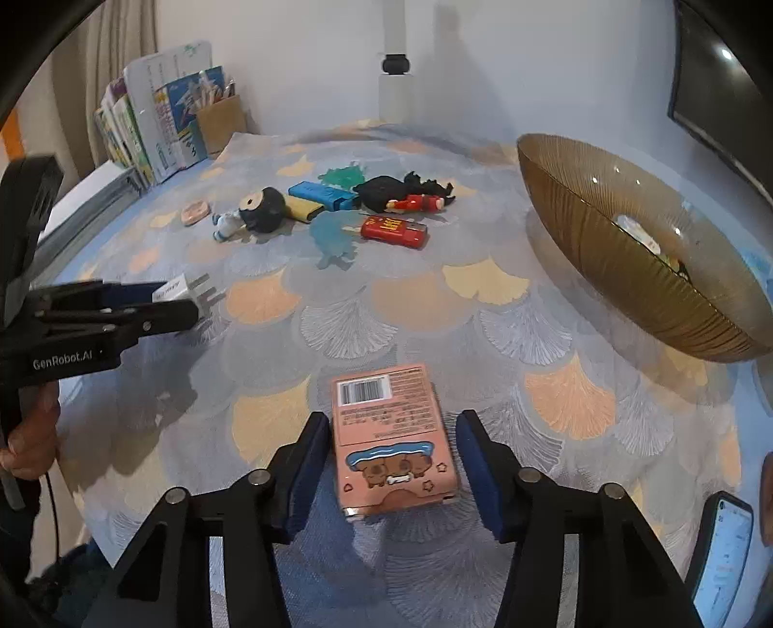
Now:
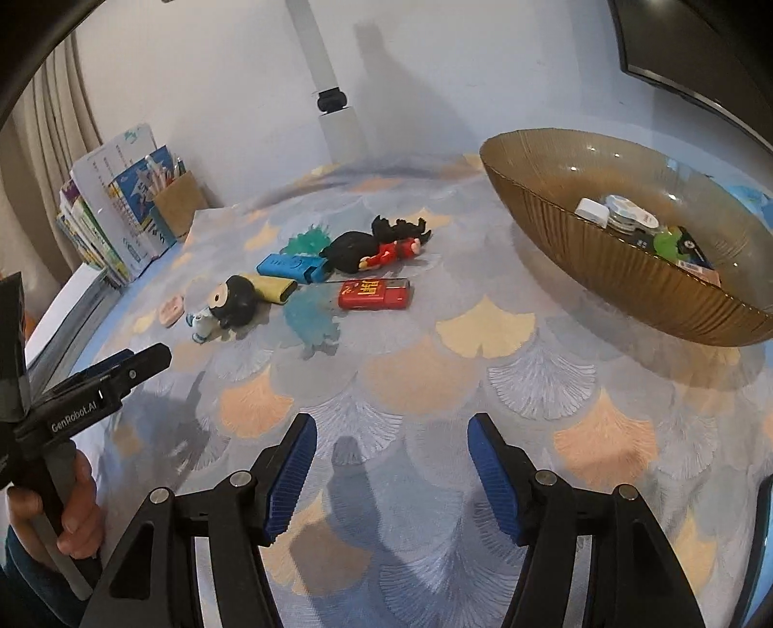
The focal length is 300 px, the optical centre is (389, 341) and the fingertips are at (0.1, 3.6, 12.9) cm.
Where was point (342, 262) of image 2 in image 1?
[370, 200]
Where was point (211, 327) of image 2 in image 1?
[235, 229]
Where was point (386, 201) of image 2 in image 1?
[421, 163]
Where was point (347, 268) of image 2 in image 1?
[374, 207]
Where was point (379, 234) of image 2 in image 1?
[409, 186]
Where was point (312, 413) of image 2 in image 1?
[316, 312]
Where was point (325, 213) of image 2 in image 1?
[363, 159]
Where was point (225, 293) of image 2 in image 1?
[259, 199]
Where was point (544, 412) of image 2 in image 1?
[521, 356]
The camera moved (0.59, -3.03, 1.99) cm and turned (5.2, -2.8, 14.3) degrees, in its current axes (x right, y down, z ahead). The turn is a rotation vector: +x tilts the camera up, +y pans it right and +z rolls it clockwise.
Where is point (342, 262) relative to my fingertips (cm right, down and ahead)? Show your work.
Match in image 1: (370, 200)
Lens distortion: too large to triangulate
Estimated depth ≈ 21.1 cm
Right of the camera ≈ -3.5 cm
Down from the camera ≈ -5.8 cm
Offset = (right, down, depth) - fingertips = (-3.5, -5.8, 21.1) - (0.1, 3.6, 12.9) = (-3.6, -9.4, 8.2) cm
Between the fingers? no
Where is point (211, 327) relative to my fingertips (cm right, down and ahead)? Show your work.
Match in image 1: (235, 229)
Lens distortion: too large to triangulate
Estimated depth ≈ 21.8 cm
Right of the camera ≈ -14.8 cm
Down from the camera ≈ -1.2 cm
Offset = (right, down, depth) - fingertips = (-14.8, -1.2, 21.8) - (0.1, 3.6, 12.9) = (-14.9, -4.8, 8.9) cm
Between the fingers? no
